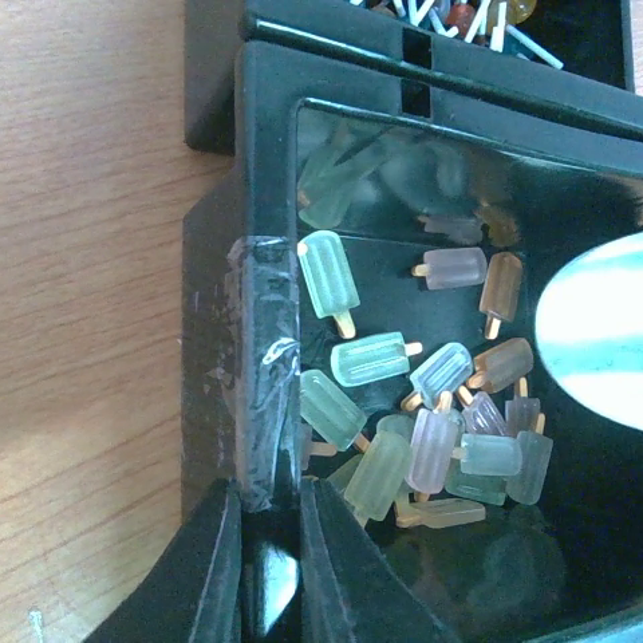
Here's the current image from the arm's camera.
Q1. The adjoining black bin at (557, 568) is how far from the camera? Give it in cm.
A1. roughly 15.1 centimeters

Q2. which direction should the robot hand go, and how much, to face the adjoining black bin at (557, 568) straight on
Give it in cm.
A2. right by 8.3 centimeters, down by 5.7 centimeters

